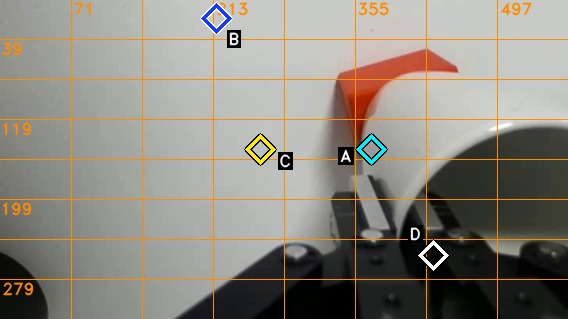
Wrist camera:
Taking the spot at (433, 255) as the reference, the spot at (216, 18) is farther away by 15 centimeters.
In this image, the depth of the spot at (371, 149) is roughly 20 centimeters.
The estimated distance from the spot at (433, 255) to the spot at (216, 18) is 19 centimeters.
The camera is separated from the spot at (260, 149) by 30 centimeters.
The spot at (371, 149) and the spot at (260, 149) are 11 centimeters apart.
